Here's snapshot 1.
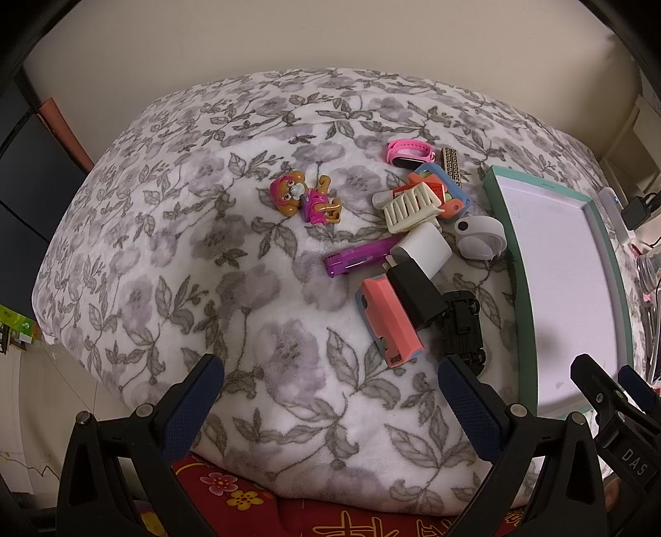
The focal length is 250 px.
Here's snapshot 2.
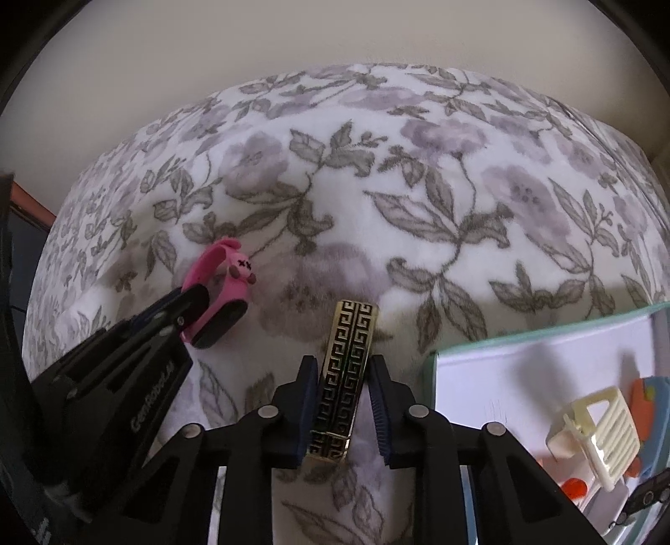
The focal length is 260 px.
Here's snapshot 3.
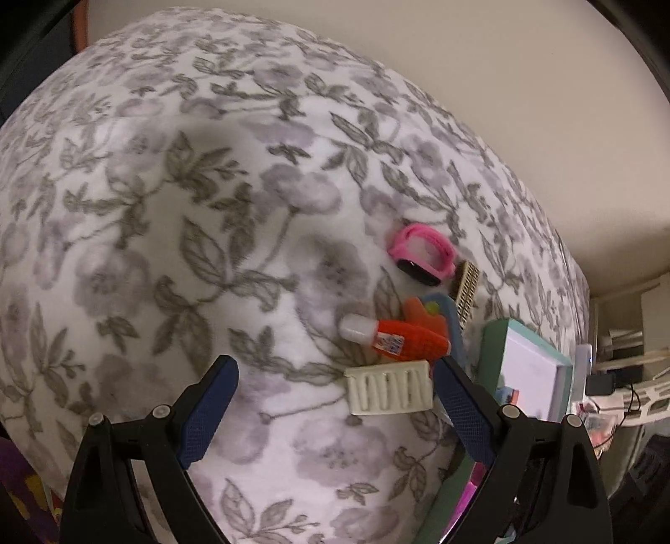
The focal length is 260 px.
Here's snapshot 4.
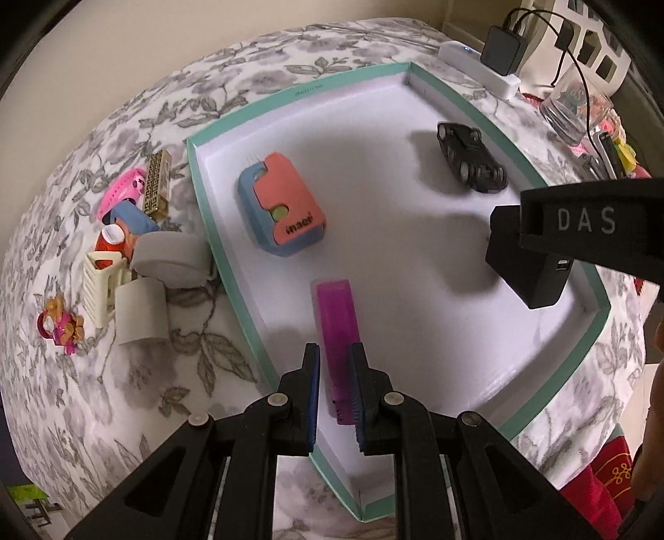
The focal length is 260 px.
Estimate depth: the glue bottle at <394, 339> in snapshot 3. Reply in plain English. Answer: Looks like 16.0 cm.
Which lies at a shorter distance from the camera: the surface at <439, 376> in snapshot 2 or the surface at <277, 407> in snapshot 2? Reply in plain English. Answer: Should be the surface at <277, 407> in snapshot 2.
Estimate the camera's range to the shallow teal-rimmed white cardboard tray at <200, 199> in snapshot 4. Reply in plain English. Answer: Maybe 14.3 cm.
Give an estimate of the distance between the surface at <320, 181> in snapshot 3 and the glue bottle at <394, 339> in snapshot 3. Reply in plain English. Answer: Roughly 13.7 cm in a straight line.
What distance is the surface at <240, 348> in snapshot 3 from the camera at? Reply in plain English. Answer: It's 15.3 cm away.
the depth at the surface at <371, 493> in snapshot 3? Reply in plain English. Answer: 15.4 cm, roughly.
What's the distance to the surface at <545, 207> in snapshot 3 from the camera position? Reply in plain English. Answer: Its depth is about 35.7 cm.
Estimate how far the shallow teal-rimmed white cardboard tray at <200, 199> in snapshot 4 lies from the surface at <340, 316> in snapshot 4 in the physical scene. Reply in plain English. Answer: Straight line: 11.6 cm.
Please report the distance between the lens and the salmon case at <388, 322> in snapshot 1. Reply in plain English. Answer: Its depth is about 17.6 cm.
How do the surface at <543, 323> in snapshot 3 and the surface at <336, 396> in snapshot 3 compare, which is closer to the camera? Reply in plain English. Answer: The surface at <336, 396> in snapshot 3 is closest.
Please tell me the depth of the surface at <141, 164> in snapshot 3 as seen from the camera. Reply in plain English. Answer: Approximately 15.0 cm.
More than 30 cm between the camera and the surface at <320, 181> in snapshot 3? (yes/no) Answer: No.
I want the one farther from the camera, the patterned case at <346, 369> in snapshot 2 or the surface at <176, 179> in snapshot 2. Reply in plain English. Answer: The surface at <176, 179> in snapshot 2 is deeper.
